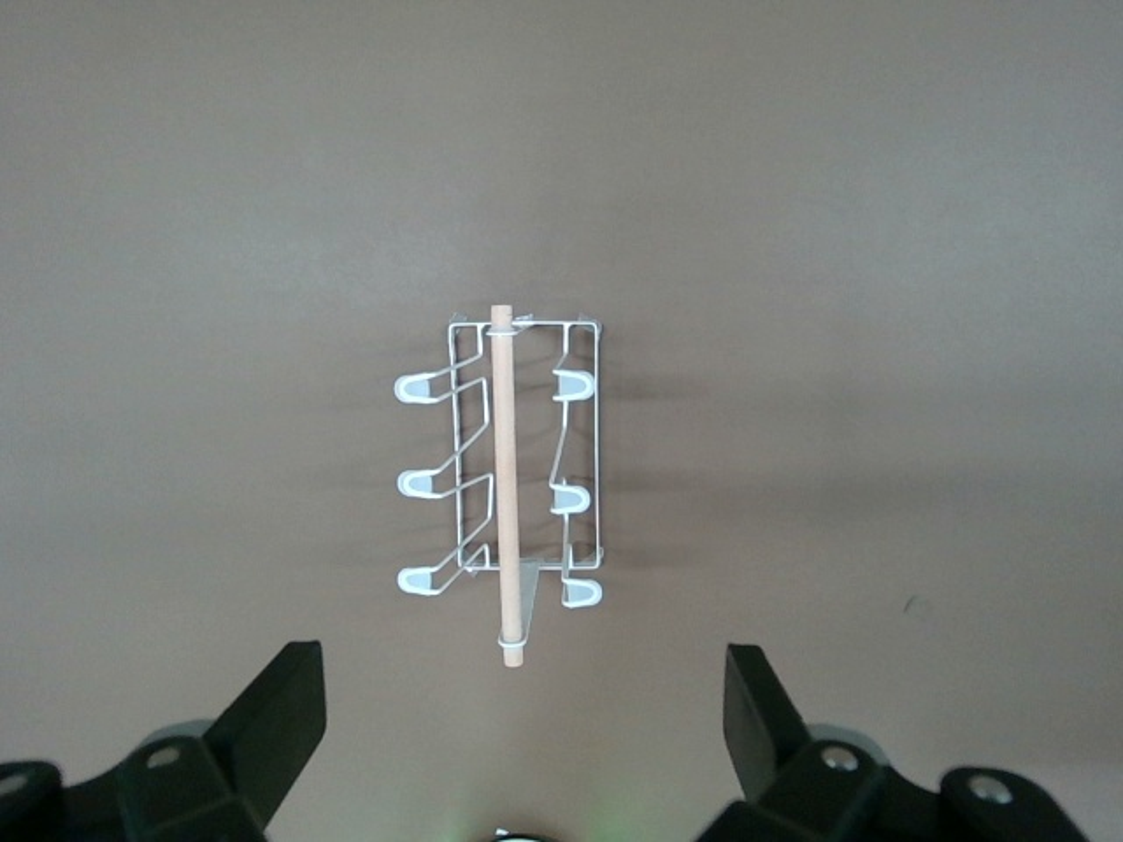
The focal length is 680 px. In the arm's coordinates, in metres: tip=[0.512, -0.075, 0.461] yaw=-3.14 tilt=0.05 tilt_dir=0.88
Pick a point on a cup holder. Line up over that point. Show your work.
Cup holder: pixel (511, 509)
Spot straight below the gripper: (572, 432)
Error right in the picture: about -0.038 m
Error up in the picture: about -0.029 m
Picture right, in the arm's axes = (cos(yaw), sin(yaw)) = (cos(-3.14), sin(-3.14)) = (-1.000, -0.002)
Picture up, in the arm's axes = (-sin(yaw), cos(yaw)) = (0.002, -1.000)
Move = error right * picture right + error up * picture up = -0.038 * (-1.000, -0.002) + (-0.029) * (0.002, -1.000) = (0.038, 0.029) m
Goal = tip + move = (0.512, -0.075) + (0.038, 0.029) = (0.550, -0.046) m
Length of the move = sqrt(0.038^2 + 0.029^2) = 0.048 m
Lined up before the move (within 0.02 m)? 0.048 >= 0.02, so no
